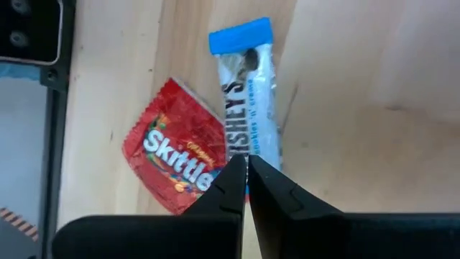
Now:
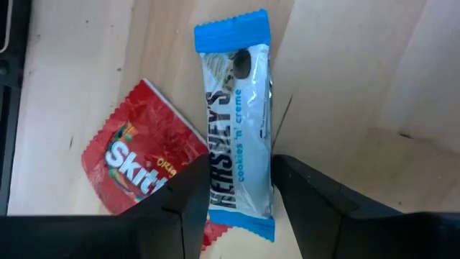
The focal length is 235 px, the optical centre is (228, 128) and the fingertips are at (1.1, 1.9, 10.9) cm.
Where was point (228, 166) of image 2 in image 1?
[245, 142]
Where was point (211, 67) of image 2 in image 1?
[226, 63]
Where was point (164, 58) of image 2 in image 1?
[188, 59]
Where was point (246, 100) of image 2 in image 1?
[257, 87]
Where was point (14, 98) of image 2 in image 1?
[62, 100]
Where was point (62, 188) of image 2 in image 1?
[107, 173]
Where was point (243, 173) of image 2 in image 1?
[258, 147]
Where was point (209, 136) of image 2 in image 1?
[226, 120]
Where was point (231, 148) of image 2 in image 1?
[247, 127]
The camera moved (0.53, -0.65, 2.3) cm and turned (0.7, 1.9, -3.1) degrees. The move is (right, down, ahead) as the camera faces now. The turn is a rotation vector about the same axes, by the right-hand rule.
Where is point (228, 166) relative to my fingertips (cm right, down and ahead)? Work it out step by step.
Same point in image 1: (245, 142)
Lens distortion: small
Without the rotation = (245, 142) rotated by (-0.7, -1.9, 3.1) degrees = (236, 146)
Disparity in y = 146 - 166 = -20 px
Pixels from centre = 146 - 128 = 18 px
Depth = (focal length · move down - pixels from centre · move ahead) / disparity = (235 · (-0.65) - 18 · 2.3) / (-20) = (-152.75 - 41.4) / (-20) = -194.15 / (-20) = 9.7 cm
Right of the camera = (x - centre x) · depth / focal length = (228 - 228) · 9.7 / 235 = 0.0 cm
Down from the camera = (y - centre y) · depth / focal length = (166 - 128) · 9.7 / 235 = 1.6 cm
Offset = (right, down, depth) - fingertips = (0.0, 1.6, 9.7) - (1.1, 1.9, 10.9) = (-1.1, -0.3, -1.2) cm
Between the fingers? yes
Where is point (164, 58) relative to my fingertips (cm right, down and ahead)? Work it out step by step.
Same point in image 1: (188, 59)
Lens distortion: small
Without the rotation = (188, 59) rotated by (-0.7, -1.9, 3.1) degrees = (184, 59)
Disparity in x = 184 - 164 = 20 px
Pixels from centre = 184 - 228 = -44 px
Depth = (focal length · move right - pixels from centre · move ahead) / disparity = (235 · 0.53 - (-44) · 2.3) / 20 = (124.55 - (-101.2)) / 20 = 225.75 / 20 = 11.3 cm
Right of the camera = (x - centre x) · depth / focal length = (164 - 228) · 11.3 / 235 = -3.1 cm
Down from the camera = (y - centre y) · depth / focal length = (58 - 128) · 11.3 / 235 = -3.4 cm
Offset = (right, down, depth) - fingertips = (-3.1, -3.4, 11.3) - (1.1, 1.9, 10.9) = (-4.2, -5.3, 0.4) cm
Between the fingers? no
